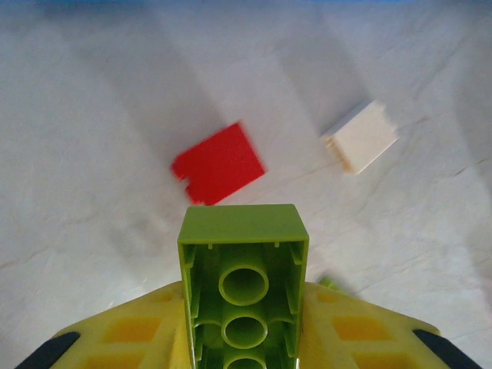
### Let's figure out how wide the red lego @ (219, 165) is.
It's about 3.7 cm across.

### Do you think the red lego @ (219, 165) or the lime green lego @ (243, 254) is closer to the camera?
It looks like the lime green lego is nearer.

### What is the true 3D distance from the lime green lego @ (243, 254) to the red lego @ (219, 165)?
Best guess: 8.0 cm.

